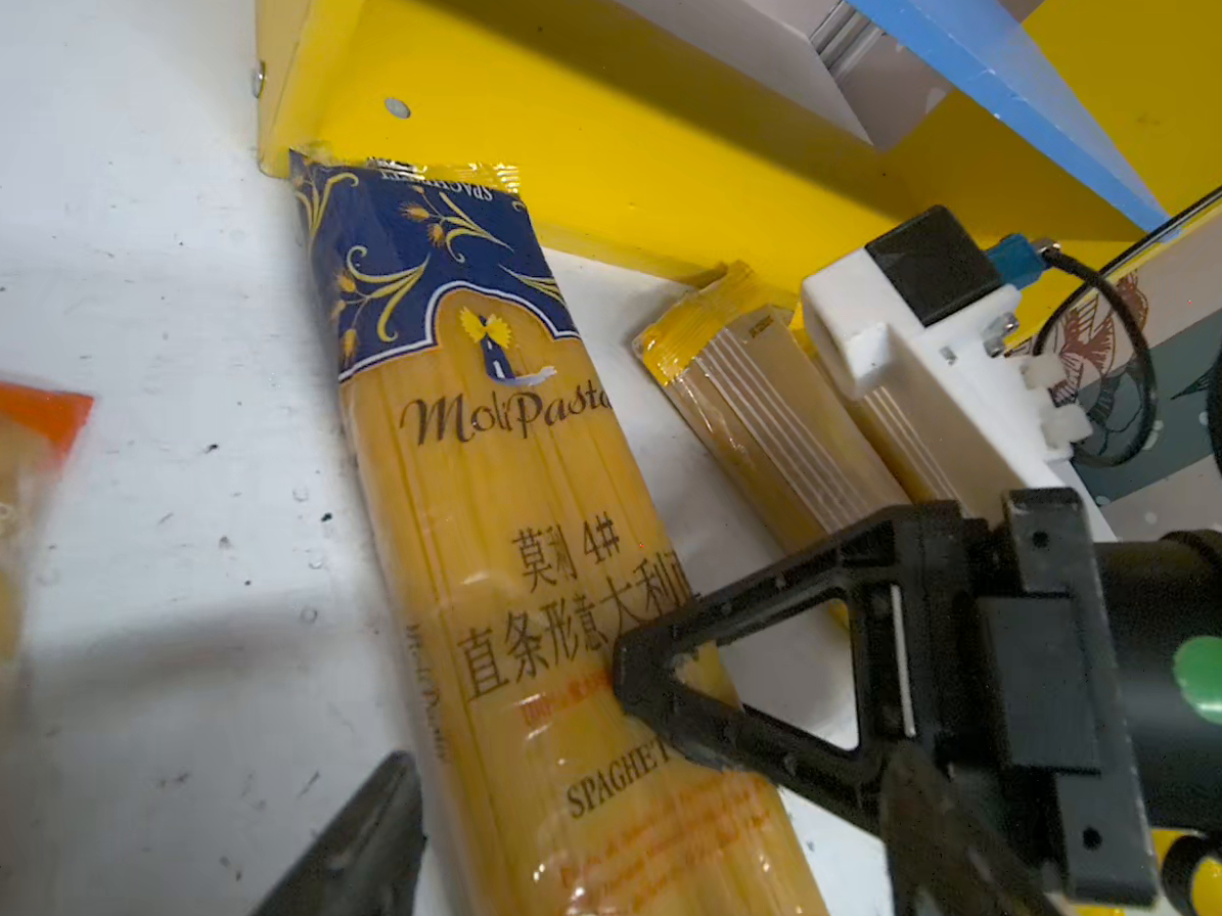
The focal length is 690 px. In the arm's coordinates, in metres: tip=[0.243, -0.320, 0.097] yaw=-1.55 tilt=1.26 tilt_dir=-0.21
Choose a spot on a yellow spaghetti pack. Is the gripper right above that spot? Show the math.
Yellow spaghetti pack: at (642, 889)
Spot straight below the gripper: (399, 877)
Gap right in the picture ≈ 0.043 m
Gap up in the picture ≈ -0.002 m
Picture right, in the arm's axes = (cos(yaw), sin(yaw)) = (cos(-1.55), sin(-1.55)) = (0.021, -1.000)
Picture up, in the arm's axes = (-sin(yaw), cos(yaw)) = (1.000, 0.021)
Move = gap right × picture right + gap up × picture up = 0.043 × (0.021, -1.000) + (-0.002) × (1.000, 0.021) = (-0.001, -0.043) m
New position = tip + move = (0.243, -0.320) + (-0.001, -0.043) = (0.242, -0.363) m
Length of the move = √((-0.001)² + (-0.043)²) = 0.043 m
Lined up (within 0.02 m)? 0.043 ≥ 0.02, so no
